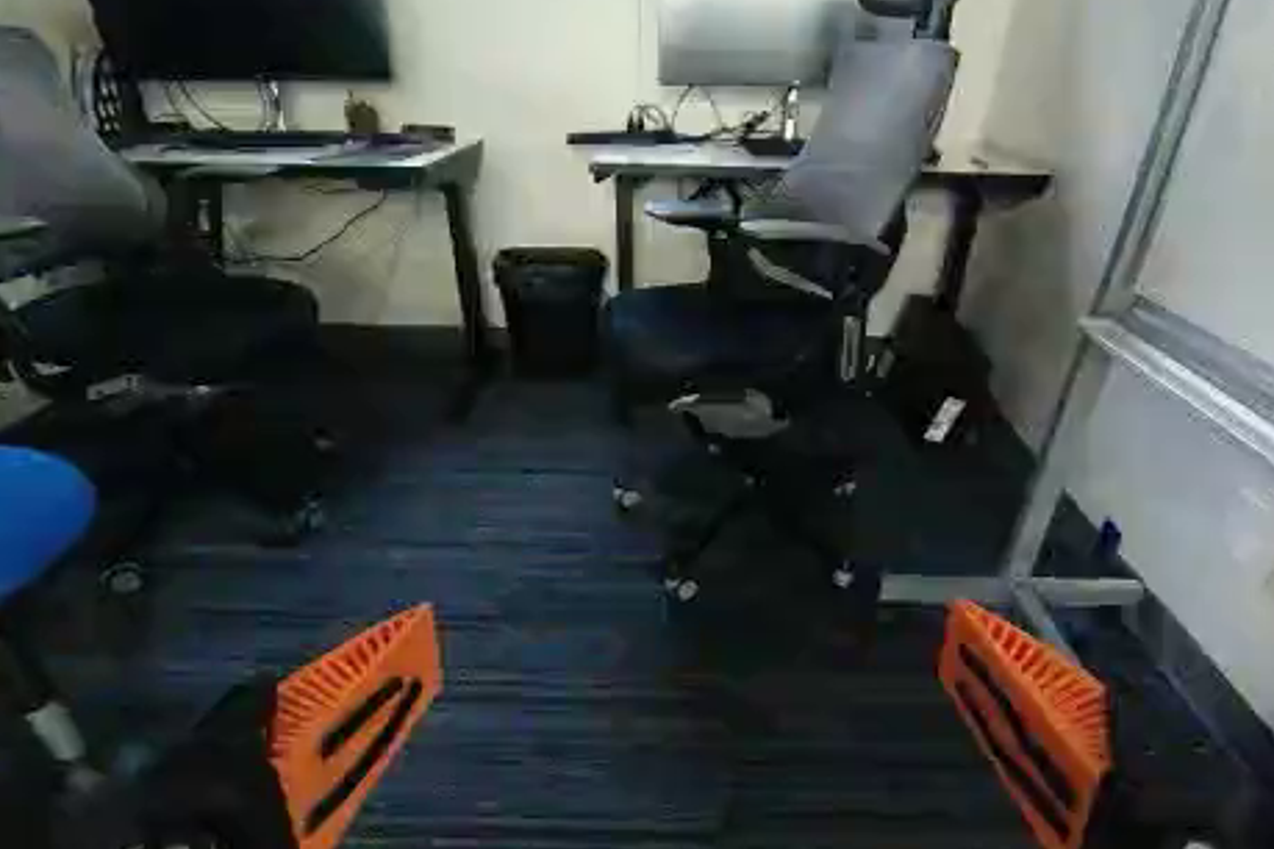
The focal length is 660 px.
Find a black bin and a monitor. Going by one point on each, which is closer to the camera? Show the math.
Black bin: at (553, 284), depth: about 219.9 cm
Monitor: at (190, 6), depth: about 181.7 cm
Comparison: 181.7 < 219.9
Answer: monitor
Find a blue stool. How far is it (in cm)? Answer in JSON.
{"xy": [9, 506], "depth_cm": 72.6}
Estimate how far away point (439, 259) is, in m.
2.40
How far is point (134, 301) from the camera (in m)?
1.45
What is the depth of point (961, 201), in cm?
220.1
